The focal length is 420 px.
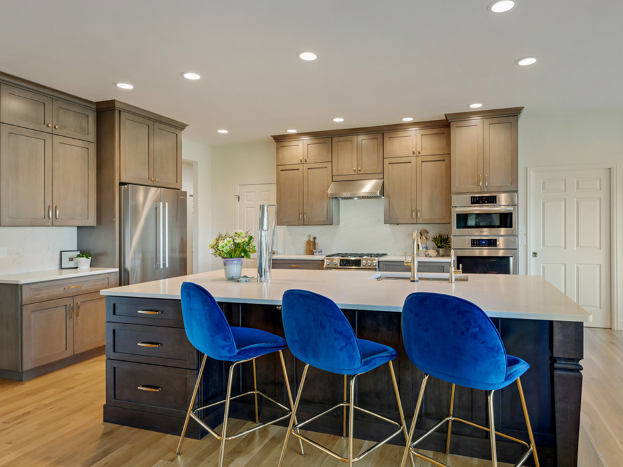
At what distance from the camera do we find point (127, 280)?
4502mm

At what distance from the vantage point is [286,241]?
6.44m

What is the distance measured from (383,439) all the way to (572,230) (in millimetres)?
3950

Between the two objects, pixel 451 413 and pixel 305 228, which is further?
pixel 305 228

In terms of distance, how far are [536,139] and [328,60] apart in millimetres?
3096

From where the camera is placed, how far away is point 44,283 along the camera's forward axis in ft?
12.3

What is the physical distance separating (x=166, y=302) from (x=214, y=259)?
4.32 metres

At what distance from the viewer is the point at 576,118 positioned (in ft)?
15.8

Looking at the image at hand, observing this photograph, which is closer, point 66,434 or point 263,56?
point 66,434

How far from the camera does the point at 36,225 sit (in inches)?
158

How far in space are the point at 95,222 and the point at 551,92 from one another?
189 inches

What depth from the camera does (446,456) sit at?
7.18ft

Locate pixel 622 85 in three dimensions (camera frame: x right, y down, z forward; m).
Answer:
(2.91, -1.38, 3.79)

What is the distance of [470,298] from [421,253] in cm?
332

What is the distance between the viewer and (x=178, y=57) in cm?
333

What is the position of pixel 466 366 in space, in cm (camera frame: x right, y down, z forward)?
(62, 53, 164)

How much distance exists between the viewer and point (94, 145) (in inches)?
179

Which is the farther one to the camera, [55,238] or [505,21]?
[55,238]

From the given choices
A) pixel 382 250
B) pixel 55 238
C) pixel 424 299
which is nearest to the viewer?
pixel 424 299

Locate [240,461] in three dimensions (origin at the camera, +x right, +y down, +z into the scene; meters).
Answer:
(-0.37, 1.20, 2.24)

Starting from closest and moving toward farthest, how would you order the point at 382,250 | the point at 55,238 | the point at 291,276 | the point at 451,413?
the point at 451,413 < the point at 291,276 < the point at 55,238 < the point at 382,250

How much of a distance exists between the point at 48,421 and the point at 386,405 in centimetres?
218

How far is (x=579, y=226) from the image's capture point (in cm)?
489
